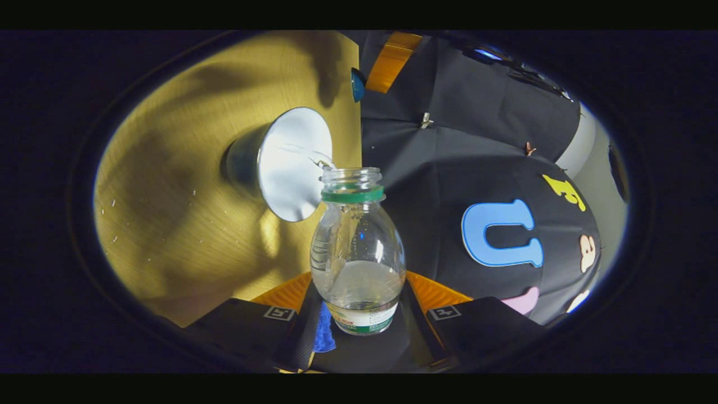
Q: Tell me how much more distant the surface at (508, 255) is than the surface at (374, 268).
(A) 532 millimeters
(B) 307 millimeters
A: (B) 307 millimeters
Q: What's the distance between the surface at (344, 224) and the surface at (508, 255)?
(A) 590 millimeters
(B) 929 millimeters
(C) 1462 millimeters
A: (A) 590 millimeters
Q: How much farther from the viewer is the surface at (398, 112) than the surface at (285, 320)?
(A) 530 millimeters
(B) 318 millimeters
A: (A) 530 millimeters
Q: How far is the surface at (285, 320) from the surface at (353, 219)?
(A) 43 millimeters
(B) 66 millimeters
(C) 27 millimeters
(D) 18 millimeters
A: (B) 66 millimeters
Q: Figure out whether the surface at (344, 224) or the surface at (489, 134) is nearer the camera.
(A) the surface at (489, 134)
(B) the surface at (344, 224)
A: (B) the surface at (344, 224)
